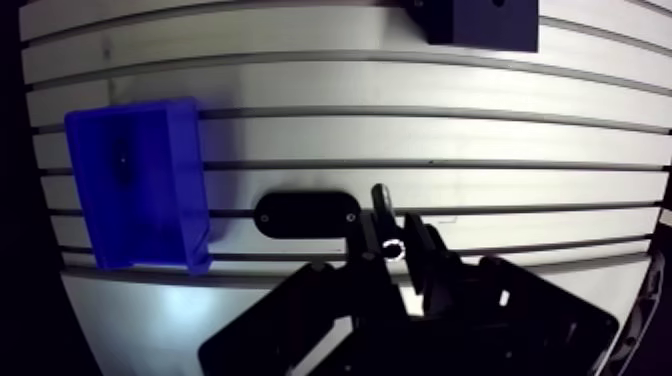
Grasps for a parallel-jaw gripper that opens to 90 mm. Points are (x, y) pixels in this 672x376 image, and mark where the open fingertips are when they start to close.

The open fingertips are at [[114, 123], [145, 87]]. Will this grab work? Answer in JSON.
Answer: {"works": false, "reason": "slips"}

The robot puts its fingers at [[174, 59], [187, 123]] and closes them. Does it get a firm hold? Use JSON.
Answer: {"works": false, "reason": "finger_hits_object"}

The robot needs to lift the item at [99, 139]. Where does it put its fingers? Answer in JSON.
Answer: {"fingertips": [[125, 79], [133, 131]]}

